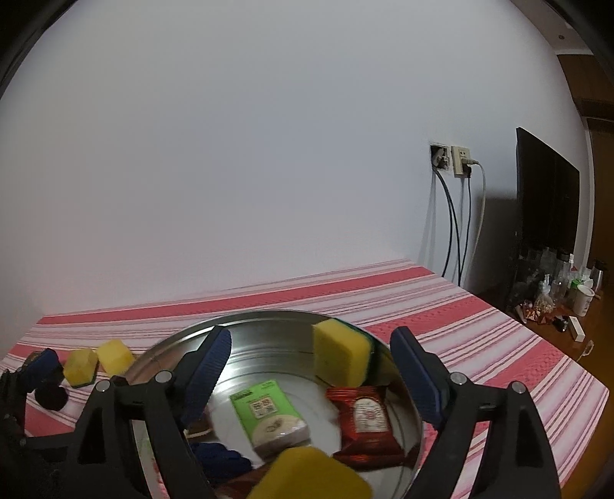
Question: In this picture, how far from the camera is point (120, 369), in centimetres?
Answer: 22.8 cm

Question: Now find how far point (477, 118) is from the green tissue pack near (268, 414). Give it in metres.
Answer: 0.917 m

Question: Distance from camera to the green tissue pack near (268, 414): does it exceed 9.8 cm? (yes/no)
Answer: Yes

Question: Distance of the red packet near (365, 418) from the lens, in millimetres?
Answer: 157 mm

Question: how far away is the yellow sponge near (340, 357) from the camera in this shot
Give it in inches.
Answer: 7.9 in

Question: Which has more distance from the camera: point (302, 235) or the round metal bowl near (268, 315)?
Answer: Point (302, 235)

